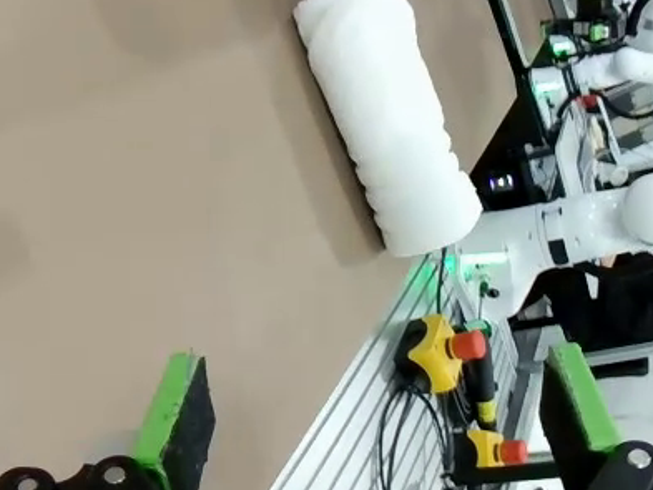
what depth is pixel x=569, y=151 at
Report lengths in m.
2.072
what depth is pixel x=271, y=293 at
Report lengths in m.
0.344
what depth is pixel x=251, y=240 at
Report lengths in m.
0.337
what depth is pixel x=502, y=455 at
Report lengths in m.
0.840
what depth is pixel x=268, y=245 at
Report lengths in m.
0.349
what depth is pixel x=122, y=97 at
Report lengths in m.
0.271
